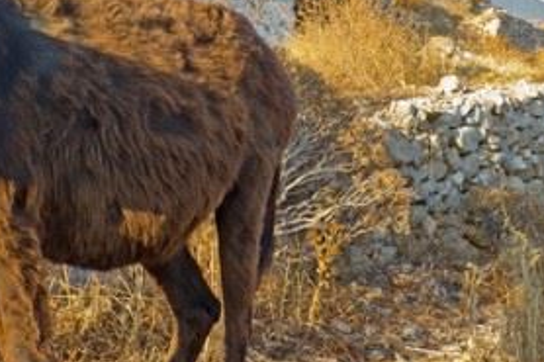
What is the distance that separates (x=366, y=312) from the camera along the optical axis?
8037mm

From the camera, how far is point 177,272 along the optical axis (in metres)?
4.63

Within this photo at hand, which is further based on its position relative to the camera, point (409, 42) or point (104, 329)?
point (409, 42)

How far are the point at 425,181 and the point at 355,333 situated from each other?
10.5 ft

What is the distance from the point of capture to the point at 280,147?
15.5 feet

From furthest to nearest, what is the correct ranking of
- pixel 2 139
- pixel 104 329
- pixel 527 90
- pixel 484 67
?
pixel 484 67, pixel 527 90, pixel 104 329, pixel 2 139

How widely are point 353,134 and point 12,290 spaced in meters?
6.71

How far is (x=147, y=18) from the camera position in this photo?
14.2 ft

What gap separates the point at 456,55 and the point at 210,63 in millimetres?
14100

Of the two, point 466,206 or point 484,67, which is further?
point 484,67

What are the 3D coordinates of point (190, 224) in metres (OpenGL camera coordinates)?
(-0.30, -0.16, -4.17)

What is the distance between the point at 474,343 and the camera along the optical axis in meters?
6.50

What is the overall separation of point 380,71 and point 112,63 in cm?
896

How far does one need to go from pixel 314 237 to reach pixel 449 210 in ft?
8.94

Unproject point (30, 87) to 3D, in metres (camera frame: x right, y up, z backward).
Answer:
(-0.77, 0.30, -3.59)

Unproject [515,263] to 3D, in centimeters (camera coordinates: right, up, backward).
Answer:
(178, -60, -829)

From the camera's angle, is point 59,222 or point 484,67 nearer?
point 59,222

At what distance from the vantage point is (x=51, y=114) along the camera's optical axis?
3657 millimetres

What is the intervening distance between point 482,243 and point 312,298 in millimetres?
3456

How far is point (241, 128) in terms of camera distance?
439cm

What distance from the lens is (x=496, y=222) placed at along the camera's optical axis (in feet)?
35.6

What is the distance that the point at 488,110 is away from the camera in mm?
11580

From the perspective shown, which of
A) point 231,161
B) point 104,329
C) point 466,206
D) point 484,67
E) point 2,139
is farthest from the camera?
point 484,67
